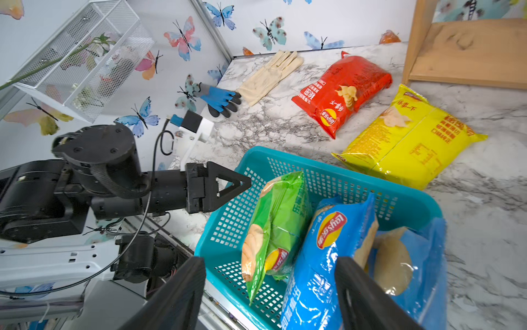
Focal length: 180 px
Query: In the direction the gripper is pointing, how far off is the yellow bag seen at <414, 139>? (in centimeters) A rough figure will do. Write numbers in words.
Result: twenty-five centimetres
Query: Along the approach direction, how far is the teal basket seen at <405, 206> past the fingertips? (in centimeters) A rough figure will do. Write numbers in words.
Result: seventeen centimetres
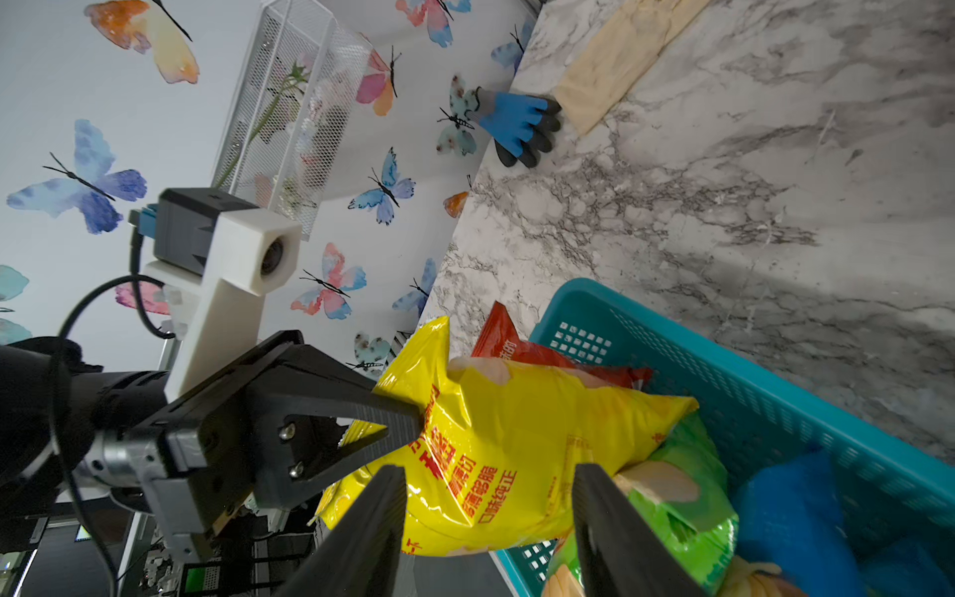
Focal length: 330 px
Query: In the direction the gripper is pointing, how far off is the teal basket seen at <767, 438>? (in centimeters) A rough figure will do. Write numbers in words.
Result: fourteen centimetres
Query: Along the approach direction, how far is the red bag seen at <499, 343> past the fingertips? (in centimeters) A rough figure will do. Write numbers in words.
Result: thirteen centimetres
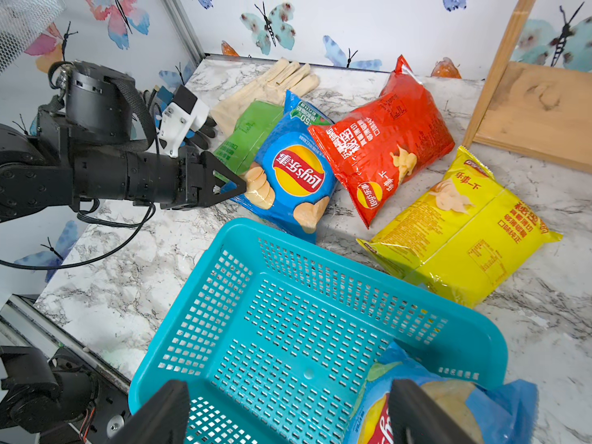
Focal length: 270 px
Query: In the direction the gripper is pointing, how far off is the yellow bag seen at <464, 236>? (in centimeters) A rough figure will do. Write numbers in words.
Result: twenty-five centimetres
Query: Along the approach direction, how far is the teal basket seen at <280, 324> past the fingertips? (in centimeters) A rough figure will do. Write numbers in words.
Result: twenty-six centimetres
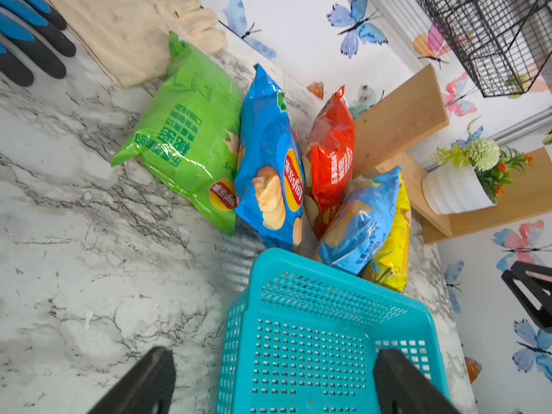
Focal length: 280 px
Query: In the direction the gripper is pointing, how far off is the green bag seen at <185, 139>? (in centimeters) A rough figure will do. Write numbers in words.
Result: twenty-three centimetres
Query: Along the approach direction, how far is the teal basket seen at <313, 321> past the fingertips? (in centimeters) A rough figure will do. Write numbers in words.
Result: twenty-three centimetres
